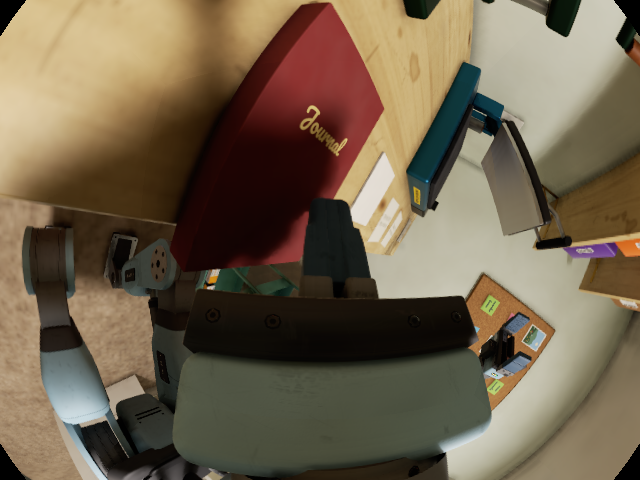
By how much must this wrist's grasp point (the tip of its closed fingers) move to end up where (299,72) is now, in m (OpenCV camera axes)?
(-0.012, -0.067, -0.047)

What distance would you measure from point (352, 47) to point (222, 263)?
5.57 inches

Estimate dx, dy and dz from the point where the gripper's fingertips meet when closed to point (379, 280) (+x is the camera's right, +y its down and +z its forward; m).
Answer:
(0.284, 0.205, 0.937)

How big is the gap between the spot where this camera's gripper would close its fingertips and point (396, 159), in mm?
245

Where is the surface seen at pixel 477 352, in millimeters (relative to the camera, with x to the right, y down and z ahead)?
(751, 536, 816)

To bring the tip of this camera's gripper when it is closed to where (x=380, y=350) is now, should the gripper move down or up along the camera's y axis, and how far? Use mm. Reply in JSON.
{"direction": "down", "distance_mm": 40}

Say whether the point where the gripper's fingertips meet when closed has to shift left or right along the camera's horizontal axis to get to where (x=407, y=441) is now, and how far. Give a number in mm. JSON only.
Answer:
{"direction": "right", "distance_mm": 19}

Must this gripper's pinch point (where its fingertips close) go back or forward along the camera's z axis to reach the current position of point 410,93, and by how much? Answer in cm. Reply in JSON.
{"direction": "forward", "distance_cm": 9.8}

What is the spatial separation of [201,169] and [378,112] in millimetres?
139

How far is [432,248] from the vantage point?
3.203 feet

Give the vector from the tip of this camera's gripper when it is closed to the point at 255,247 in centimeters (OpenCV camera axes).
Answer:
(-4.2, 1.3, 0.4)

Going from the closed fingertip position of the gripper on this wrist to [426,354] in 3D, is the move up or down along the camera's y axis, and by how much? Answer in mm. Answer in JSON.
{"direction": "down", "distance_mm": 44}

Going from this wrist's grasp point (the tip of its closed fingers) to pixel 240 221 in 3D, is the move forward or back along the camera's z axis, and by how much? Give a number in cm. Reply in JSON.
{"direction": "back", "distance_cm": 1.9}

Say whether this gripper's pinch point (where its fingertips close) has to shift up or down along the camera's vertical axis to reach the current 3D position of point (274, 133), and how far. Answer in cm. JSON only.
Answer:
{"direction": "up", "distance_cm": 4.1}

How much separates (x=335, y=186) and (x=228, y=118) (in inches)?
4.01

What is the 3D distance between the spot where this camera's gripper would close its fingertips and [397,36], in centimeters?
19.0

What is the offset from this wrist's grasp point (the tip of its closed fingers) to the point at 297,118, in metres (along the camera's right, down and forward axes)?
(-0.014, -0.051, -0.029)

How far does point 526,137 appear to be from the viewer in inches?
19.06

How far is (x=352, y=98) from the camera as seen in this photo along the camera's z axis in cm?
12.4

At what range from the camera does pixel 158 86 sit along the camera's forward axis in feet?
0.188
